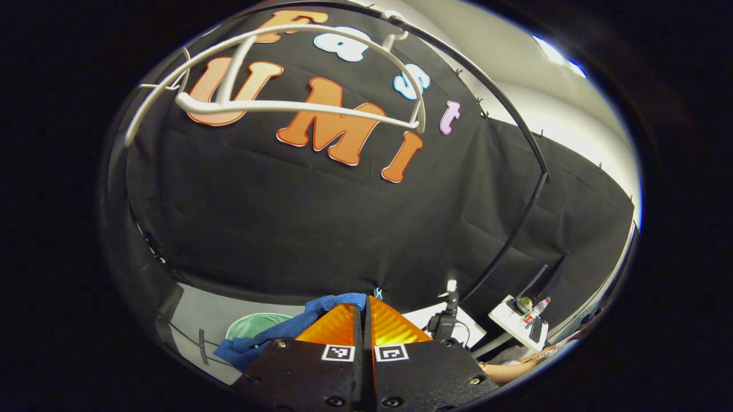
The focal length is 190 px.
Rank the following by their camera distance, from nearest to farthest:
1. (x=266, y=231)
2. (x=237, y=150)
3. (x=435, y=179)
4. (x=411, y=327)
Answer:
1. (x=411, y=327)
2. (x=237, y=150)
3. (x=266, y=231)
4. (x=435, y=179)

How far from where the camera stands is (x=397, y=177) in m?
0.877

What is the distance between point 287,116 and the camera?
49.8 centimetres

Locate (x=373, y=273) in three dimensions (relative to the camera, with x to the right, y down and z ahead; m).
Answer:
(0.052, 0.483, 1.135)

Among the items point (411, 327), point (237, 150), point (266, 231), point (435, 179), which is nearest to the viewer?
point (411, 327)

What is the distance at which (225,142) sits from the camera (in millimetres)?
436

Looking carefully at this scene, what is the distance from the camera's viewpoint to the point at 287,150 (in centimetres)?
56.4

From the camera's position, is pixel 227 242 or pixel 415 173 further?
pixel 415 173

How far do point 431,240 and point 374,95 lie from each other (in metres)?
0.991

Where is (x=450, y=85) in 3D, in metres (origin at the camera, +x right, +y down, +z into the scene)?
(0.506, -0.829, 0.757)

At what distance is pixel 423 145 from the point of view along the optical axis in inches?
33.64

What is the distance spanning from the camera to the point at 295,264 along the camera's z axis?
2.840 ft

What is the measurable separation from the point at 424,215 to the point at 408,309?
88.0 cm

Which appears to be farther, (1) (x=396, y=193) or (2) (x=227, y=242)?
(1) (x=396, y=193)

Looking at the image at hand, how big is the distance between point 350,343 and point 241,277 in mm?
969

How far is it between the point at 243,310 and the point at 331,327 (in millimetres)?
1098

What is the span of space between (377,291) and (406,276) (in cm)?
27.2

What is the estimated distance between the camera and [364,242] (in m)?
0.987

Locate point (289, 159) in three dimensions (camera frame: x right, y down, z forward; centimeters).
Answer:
(-26.7, -19.7, 58.7)

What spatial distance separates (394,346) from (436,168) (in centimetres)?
100.0

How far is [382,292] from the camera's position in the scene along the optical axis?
1.311 metres

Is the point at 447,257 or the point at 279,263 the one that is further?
the point at 447,257

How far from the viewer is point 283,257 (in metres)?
0.806
